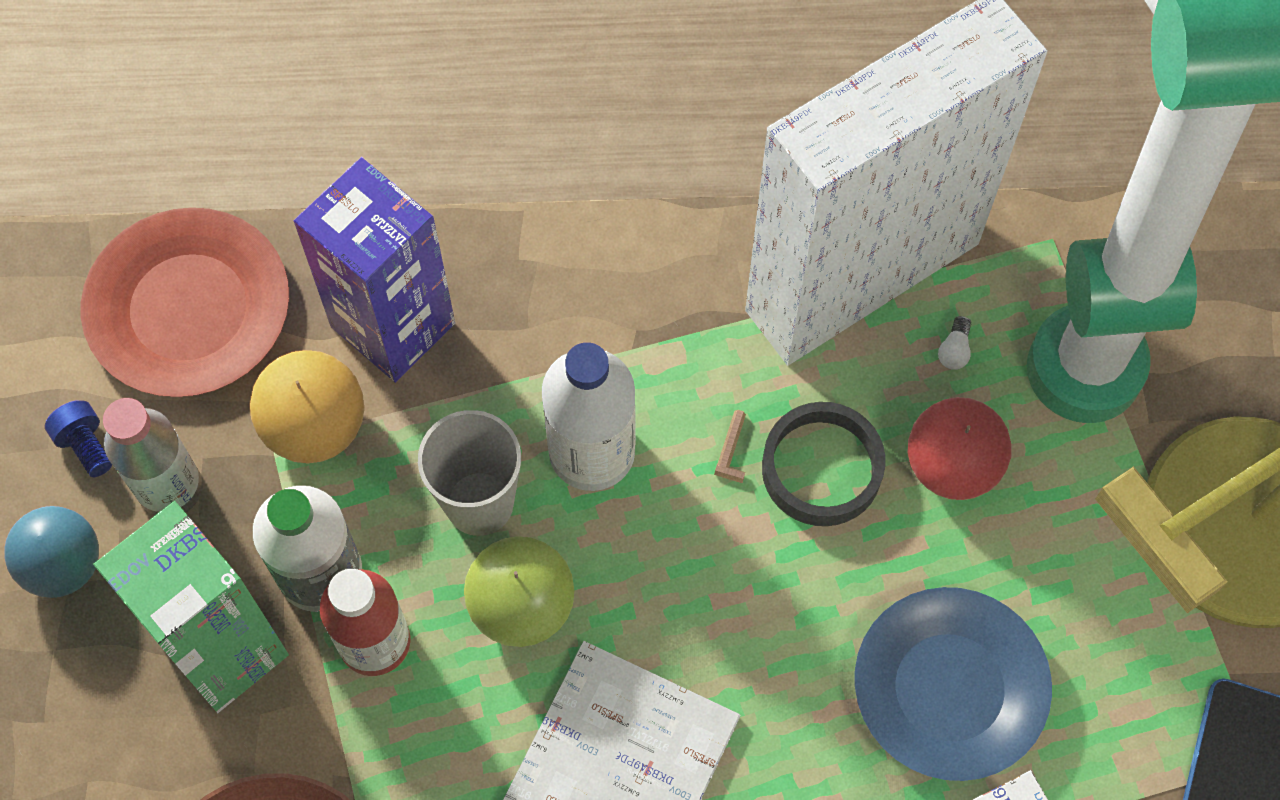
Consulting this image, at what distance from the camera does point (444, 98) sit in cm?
239.3

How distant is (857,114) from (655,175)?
41.44 inches

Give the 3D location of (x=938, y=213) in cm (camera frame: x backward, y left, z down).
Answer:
(-147.6, -21.9, -13.7)

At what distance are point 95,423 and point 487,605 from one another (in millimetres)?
347

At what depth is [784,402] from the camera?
1.552 m

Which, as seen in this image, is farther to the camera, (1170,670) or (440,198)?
(440,198)

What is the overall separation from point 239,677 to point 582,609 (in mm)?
253

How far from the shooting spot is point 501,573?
4.677ft

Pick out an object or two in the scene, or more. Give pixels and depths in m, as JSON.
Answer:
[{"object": "plate", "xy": [953, 683], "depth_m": 1.466}, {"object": "ball", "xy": [51, 551], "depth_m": 1.441}]

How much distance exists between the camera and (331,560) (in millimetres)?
1406

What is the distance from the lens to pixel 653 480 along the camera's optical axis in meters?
1.528

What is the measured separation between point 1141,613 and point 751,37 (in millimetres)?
1133

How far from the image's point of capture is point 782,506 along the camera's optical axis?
4.956 feet

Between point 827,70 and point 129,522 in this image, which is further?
point 827,70

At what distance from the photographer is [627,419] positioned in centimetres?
142.7

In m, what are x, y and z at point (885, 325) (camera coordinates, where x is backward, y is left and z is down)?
(-1.576, -0.192, -0.058)

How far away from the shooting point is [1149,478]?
1.515 metres

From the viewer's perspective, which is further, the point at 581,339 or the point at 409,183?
the point at 409,183
